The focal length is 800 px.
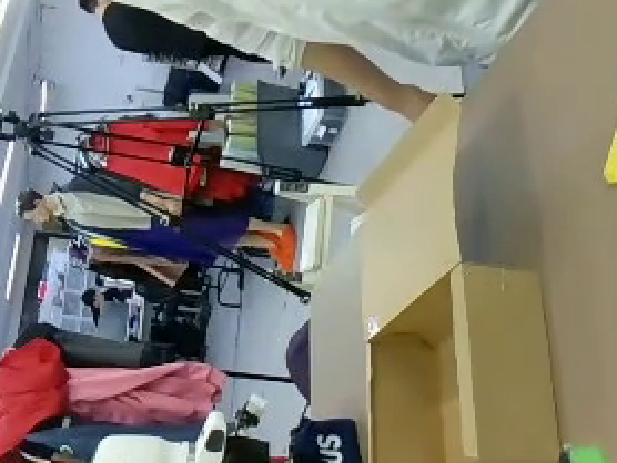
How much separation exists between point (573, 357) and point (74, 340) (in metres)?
1.99

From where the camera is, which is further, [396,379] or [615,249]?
[396,379]

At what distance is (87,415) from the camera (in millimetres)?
2299

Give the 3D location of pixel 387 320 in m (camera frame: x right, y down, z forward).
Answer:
(0.085, 0.096, 0.867)

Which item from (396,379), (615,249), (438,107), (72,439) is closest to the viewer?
(615,249)

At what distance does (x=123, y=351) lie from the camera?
244.8cm

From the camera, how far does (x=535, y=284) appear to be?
28.65 inches

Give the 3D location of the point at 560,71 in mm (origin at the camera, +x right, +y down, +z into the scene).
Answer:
(241, -154, 738)

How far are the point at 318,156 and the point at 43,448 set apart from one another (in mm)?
2508

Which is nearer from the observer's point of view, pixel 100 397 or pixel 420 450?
pixel 420 450

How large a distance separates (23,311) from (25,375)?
13.938 feet

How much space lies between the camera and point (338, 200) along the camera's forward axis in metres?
3.03

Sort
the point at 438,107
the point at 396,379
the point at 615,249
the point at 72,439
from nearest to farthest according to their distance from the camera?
1. the point at 615,249
2. the point at 438,107
3. the point at 396,379
4. the point at 72,439

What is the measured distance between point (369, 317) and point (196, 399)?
5.235 feet

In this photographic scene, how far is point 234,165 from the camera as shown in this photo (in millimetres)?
4216

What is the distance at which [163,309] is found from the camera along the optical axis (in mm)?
5997

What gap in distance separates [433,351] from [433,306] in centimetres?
12.3

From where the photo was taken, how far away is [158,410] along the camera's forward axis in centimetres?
235.6

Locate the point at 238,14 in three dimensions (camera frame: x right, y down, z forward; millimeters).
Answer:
(-81, -251, 904)

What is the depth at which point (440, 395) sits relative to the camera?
35.56 inches

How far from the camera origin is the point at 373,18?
0.87 meters

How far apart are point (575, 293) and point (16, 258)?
6.06 m

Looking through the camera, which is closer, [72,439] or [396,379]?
[396,379]
